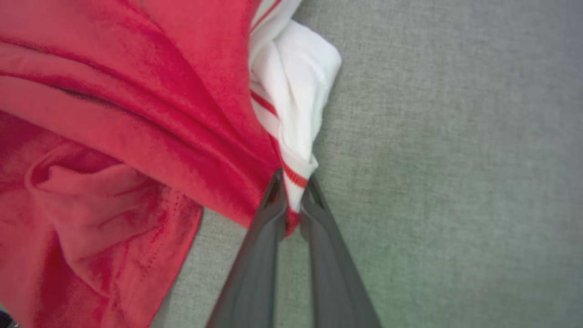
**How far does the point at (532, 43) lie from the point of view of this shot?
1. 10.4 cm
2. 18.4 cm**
1

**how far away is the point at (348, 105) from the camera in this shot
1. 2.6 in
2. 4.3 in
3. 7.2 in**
2

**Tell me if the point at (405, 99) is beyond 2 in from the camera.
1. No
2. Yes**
2

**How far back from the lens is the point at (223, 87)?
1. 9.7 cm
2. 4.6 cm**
1

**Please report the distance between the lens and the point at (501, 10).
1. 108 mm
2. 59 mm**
1

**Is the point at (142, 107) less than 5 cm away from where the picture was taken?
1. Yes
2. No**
2

